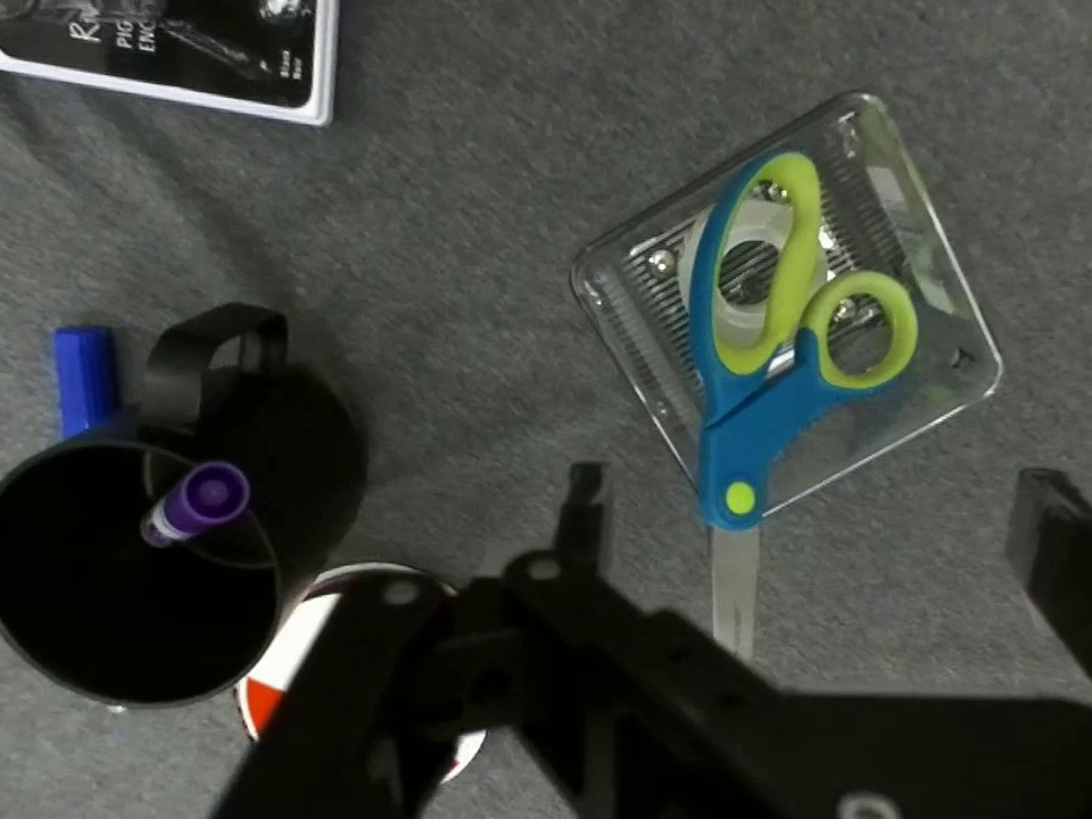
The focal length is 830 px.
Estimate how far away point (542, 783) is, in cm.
38.0
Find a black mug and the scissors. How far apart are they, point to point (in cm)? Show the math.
Black mug: pixel (145, 621), depth ≈ 26.2 cm
Scissors: pixel (761, 407), depth ≈ 25.3 cm
Offset in the image plane ≈ 20.4 cm
Depth offset = 26.2 - 25.3 = 0.9 cm
Total distance = √(offset in the image plane² + depth offset²) = √(20.4² + 0.9²) = 20.4 cm
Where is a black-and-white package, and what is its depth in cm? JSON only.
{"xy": [236, 55], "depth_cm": 27.2}
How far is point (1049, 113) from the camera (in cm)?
30.6
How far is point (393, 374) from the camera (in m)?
0.320
